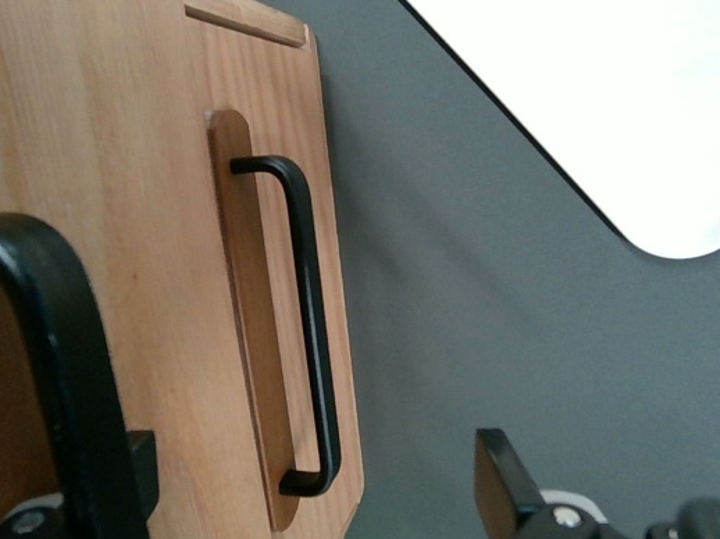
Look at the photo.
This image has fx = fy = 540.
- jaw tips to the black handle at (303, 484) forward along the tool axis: 4 in.
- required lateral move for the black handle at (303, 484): Left.
